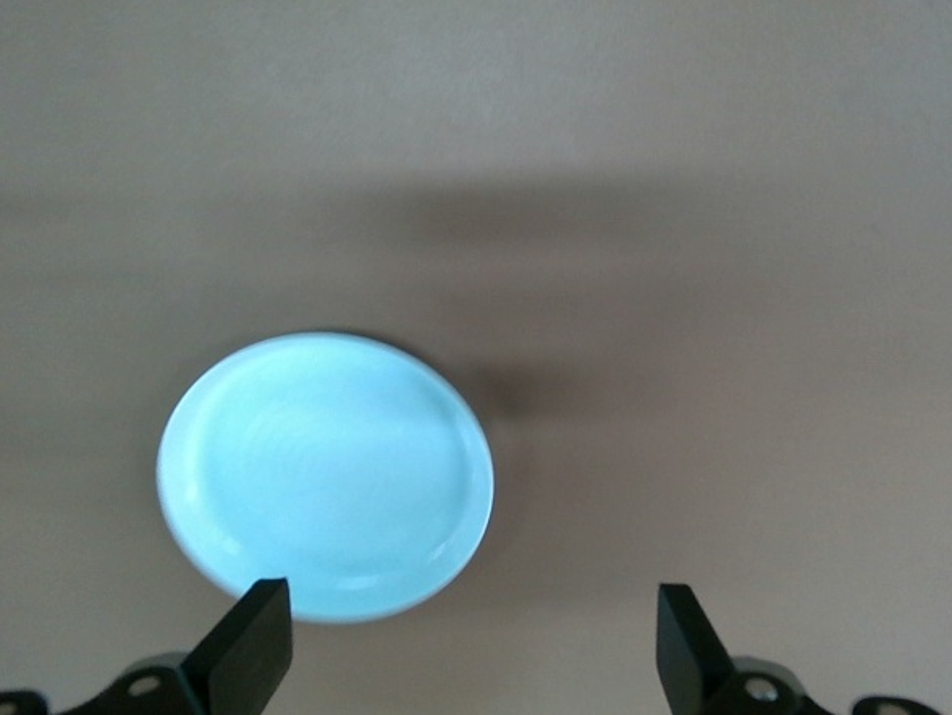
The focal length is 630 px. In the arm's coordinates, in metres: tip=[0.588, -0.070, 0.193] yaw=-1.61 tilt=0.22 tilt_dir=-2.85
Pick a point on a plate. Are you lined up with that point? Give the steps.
Plate: at (325, 465)
Going straight down, the gripper lands at: (471, 363)
Gap right in the image ~ -0.087 m
Gap up in the image ~ -0.059 m
Image right, in the arm's axes = (cos(yaw), sin(yaw)) = (cos(-1.61), sin(-1.61)) = (-0.039, -0.999)
Image up, in the arm's axes = (-sin(yaw), cos(yaw)) = (0.999, -0.039)
Move = gap right * image right + gap up * image up = -0.087 * (-0.039, -0.999) + (-0.059) * (0.999, -0.039) = (-0.056, 0.089) m
Target = tip + move = (0.588, -0.070) + (-0.056, 0.089) = (0.532, 0.019) m
Length of the move = sqrt((-0.056)**2 + 0.089**2) = 0.105 m
Lined up (within 0.02 m)? 0.105 >= 0.02, so no
